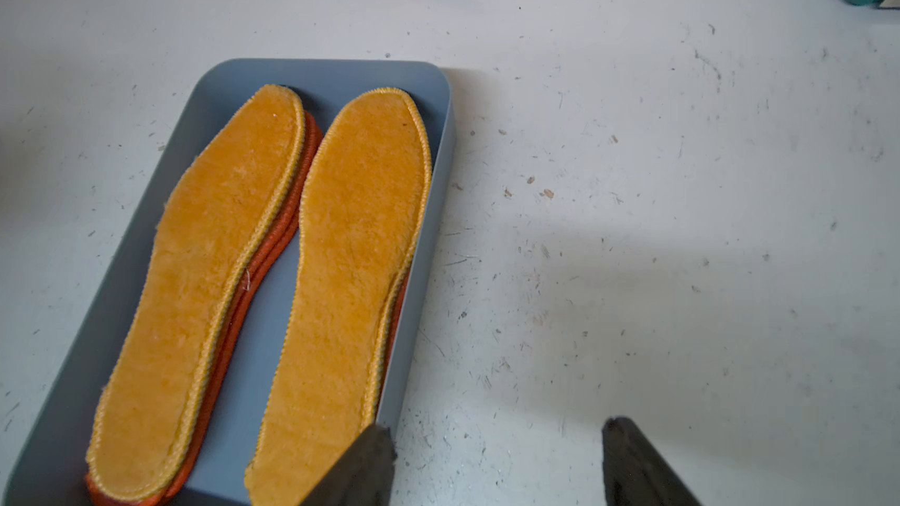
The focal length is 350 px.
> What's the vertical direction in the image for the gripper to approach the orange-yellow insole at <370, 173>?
Up
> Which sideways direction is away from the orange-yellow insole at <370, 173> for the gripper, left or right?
Right
